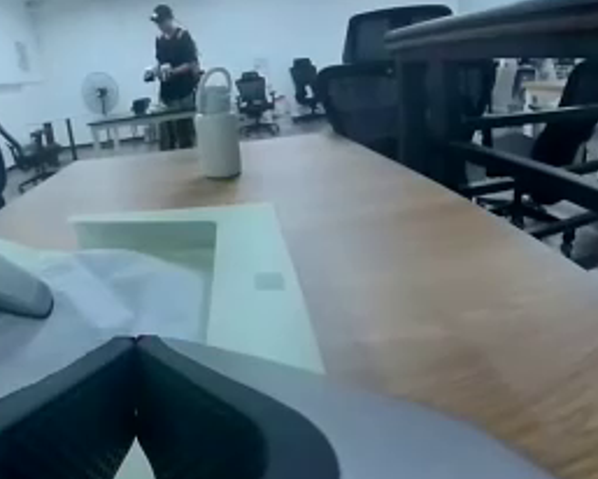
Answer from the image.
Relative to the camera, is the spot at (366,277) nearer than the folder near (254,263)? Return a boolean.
false

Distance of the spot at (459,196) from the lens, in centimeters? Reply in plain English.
The estimated depth of the spot at (459,196) from the camera is 52.8 cm.

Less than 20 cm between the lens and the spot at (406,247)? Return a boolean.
false

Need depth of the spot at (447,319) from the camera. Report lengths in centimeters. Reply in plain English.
The spot at (447,319) is at a depth of 30.2 cm.

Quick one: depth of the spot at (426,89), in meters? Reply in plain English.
The distance between the lens and the spot at (426,89) is 0.732 m.

